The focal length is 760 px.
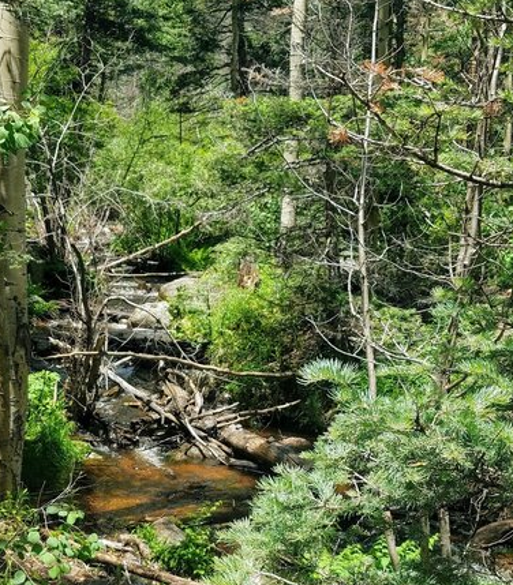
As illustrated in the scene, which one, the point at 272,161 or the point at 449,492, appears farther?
the point at 272,161

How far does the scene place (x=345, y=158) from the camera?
8778 mm

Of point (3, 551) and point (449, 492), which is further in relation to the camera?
point (3, 551)

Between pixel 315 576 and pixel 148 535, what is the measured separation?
3.46 meters

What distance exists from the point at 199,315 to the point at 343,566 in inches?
256

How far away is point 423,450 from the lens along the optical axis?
2440mm

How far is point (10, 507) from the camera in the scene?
4.83 m

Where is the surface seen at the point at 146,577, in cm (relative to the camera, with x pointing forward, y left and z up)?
(540, 78, -202)

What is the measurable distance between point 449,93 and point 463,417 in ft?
8.13

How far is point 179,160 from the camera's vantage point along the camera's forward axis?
17371 millimetres

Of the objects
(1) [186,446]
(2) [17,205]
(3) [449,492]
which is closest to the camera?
(3) [449,492]

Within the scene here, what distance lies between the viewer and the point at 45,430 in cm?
697

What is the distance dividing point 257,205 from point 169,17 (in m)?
12.0

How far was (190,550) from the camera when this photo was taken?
586 centimetres

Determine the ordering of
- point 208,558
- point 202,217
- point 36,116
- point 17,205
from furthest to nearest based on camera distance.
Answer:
1. point 202,217
2. point 208,558
3. point 17,205
4. point 36,116

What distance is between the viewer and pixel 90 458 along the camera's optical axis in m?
8.44

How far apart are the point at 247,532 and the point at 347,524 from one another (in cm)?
421

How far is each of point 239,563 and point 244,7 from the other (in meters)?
24.0

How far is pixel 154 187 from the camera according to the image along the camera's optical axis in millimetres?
14032

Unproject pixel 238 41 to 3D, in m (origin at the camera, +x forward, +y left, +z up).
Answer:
(24.13, 0.59, 7.96)

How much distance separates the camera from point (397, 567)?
297 centimetres

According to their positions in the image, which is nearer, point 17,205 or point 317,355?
point 17,205

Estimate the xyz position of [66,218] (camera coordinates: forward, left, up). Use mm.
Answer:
(7879, 1980, 767)
